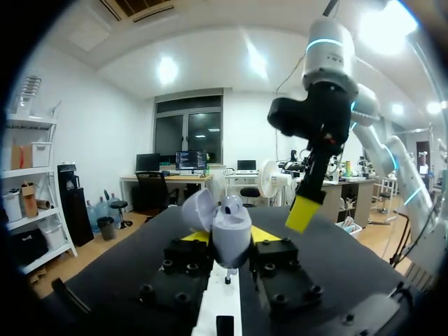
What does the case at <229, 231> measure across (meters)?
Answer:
About 0.027 m
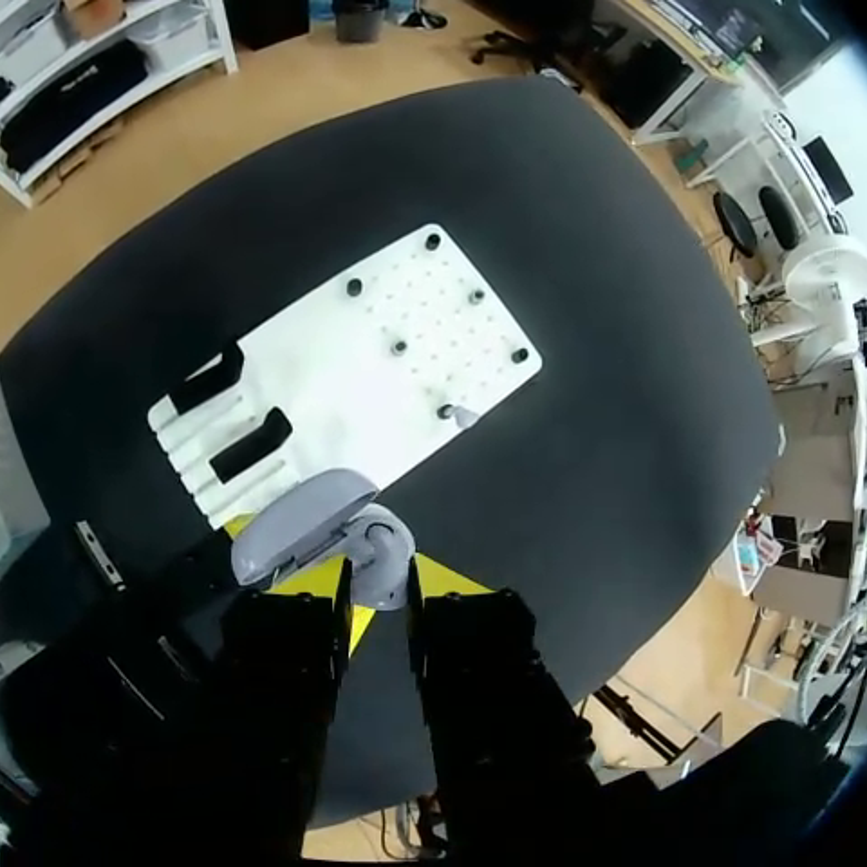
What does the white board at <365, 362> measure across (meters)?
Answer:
About 0.160 m
